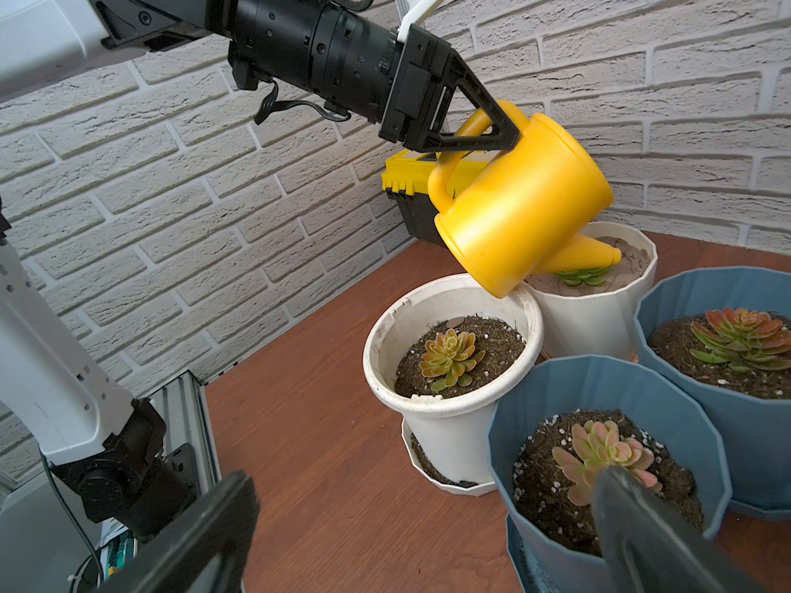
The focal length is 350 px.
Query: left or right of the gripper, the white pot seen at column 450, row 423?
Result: right
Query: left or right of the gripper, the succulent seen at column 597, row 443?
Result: right
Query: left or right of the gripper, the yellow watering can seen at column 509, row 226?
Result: right
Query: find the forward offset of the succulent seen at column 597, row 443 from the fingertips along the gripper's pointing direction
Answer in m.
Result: 0.111 m
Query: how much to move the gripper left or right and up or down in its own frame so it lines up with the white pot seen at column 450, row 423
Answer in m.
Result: right: 0.016 m, down: 0.129 m
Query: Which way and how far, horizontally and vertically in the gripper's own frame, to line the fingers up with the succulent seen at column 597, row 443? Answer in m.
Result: right: 0.115 m, down: 0.109 m
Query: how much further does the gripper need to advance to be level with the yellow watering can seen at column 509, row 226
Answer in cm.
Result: 20.6 cm
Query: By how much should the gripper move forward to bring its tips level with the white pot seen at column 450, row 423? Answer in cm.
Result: 14.6 cm
